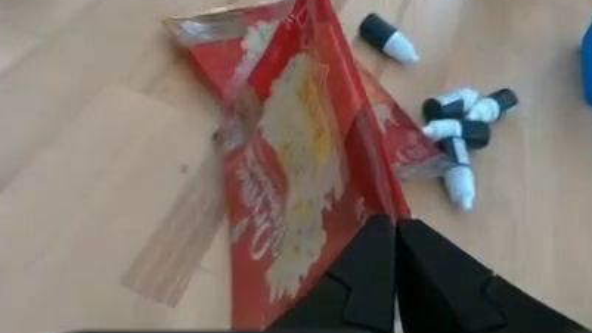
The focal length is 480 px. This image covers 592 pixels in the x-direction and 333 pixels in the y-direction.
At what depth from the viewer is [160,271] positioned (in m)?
0.222

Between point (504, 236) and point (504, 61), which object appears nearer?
point (504, 236)

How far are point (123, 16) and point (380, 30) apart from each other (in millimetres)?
171

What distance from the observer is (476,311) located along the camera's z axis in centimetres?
6.2

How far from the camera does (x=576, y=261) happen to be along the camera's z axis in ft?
0.914

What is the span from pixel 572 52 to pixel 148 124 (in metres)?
0.375

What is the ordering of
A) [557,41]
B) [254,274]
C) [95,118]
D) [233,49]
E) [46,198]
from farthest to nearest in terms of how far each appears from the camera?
1. [557,41]
2. [233,49]
3. [95,118]
4. [46,198]
5. [254,274]

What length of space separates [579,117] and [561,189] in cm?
8.8

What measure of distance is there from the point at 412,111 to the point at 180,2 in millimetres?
172

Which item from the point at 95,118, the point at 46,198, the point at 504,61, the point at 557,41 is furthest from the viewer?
the point at 557,41

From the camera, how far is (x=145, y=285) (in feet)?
0.712

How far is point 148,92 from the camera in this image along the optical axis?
0.909 ft

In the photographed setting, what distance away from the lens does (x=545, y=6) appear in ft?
1.472

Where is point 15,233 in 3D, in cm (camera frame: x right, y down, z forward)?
(-12.0, 2.9, 21.8)

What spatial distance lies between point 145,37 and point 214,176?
0.350 feet

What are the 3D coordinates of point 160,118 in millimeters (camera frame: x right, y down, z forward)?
(-73, -26, 268)

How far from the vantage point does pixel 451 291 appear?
68 mm

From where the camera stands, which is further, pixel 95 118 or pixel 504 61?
pixel 504 61

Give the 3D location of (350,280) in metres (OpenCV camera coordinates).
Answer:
(0.008, 0.017, 0.072)

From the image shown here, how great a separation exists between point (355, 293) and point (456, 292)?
1.5cm

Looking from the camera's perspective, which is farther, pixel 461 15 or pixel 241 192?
pixel 461 15

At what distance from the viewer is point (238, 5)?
337 mm

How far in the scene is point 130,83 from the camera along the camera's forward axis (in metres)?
0.278
